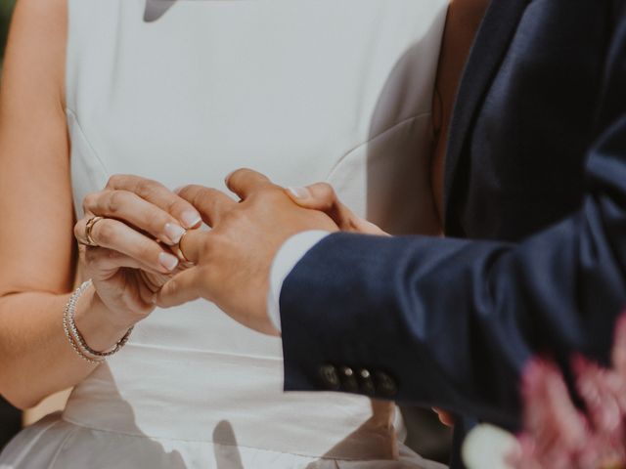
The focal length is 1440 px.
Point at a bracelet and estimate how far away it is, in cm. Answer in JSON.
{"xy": [78, 336], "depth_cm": 99.4}
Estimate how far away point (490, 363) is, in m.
0.694
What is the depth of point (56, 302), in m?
1.018
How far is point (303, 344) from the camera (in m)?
0.744
